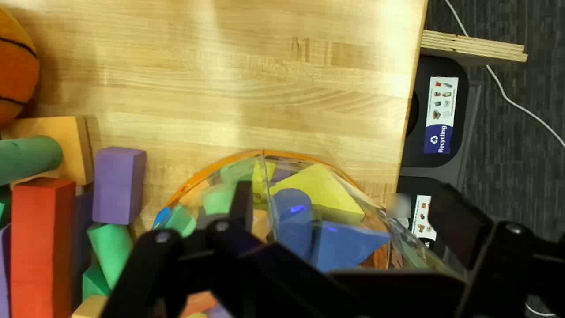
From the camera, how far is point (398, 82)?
It's about 38.9 centimetres away.
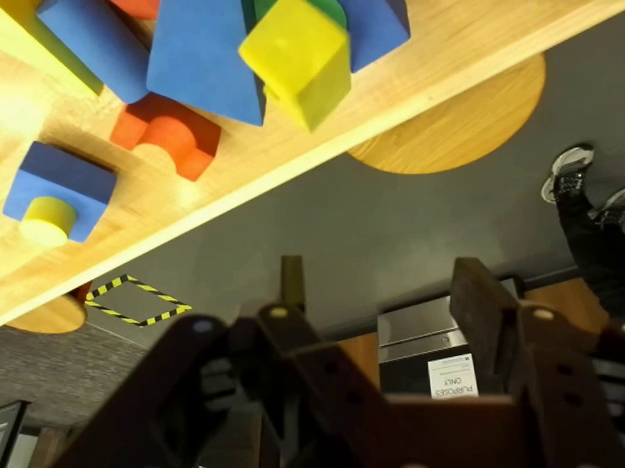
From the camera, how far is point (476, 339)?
It's about 15.3 centimetres away.
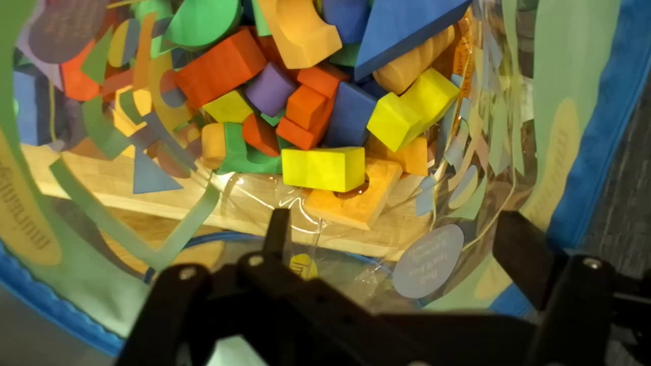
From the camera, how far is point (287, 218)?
It's about 14.2 centimetres away.
